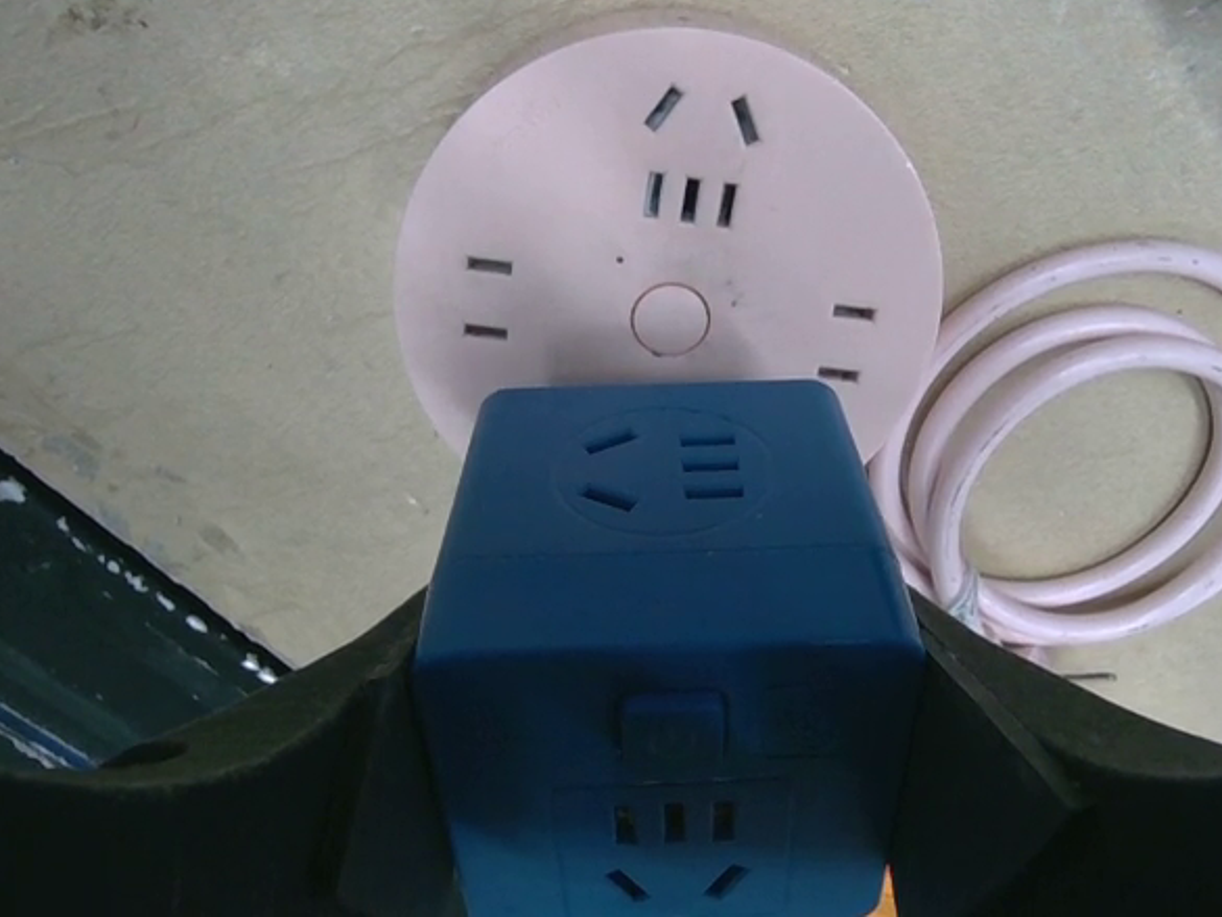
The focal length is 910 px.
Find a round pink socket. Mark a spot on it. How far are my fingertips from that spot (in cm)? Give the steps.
Where the fingertips would meet: at (673, 589), depth ≈ 14.8 cm
Round pink socket: at (671, 228), depth ≈ 15.8 cm
Ahead = object depth - fingertip depth = 15.8 - 14.8 = 1.0 cm
Right of the fingertips ≈ -0.1 cm
Down from the fingertips ≈ -6.1 cm
Total distance = √(ahead² + right² + down²) = √(1.0² + (-0.1)² + (-6.1)²) = 6.2 cm
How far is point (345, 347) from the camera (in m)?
0.196
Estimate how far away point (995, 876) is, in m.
0.075
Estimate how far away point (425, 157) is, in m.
0.177
